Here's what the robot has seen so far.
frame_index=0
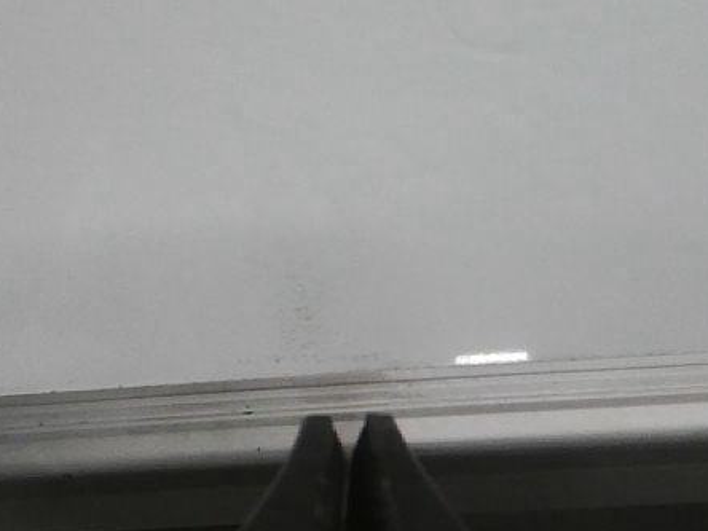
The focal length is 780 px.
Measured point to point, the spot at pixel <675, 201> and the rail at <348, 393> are 9 centimetres apart.
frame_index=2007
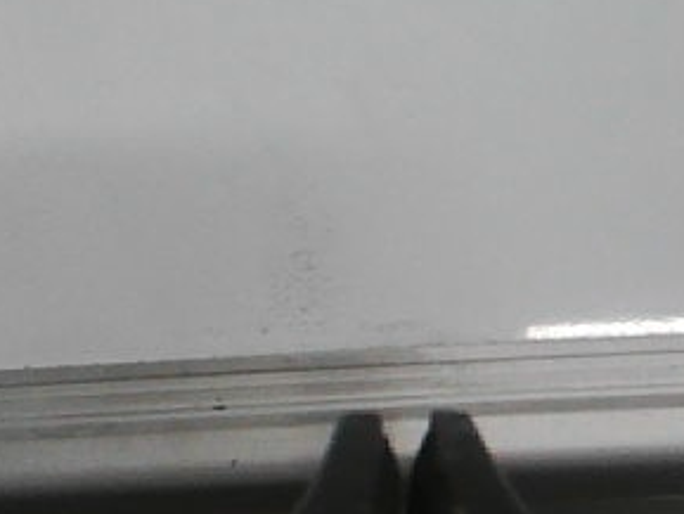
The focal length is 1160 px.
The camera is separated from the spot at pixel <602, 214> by 19 centimetres.
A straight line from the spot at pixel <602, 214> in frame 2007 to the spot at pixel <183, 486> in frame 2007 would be 8 centimetres long.
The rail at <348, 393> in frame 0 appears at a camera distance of 19 centimetres.
